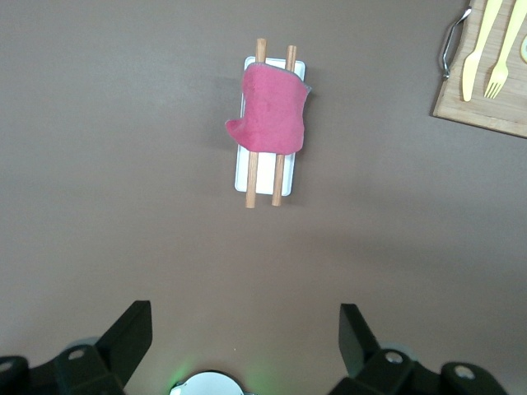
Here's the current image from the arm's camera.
Check the distance from my fingertips to the cloth at (269, 127). Give it in cm. Don't use digits.
Answer:
Thirty-four centimetres.
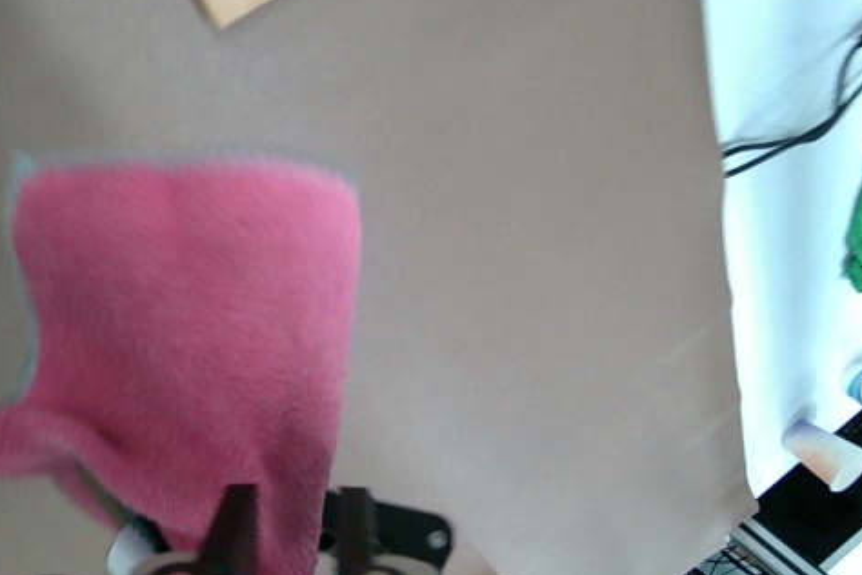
Check the distance from my fingertips to the cloth at (193, 288). Give it in cm. Don't use digits.
Answer:
Seven centimetres.
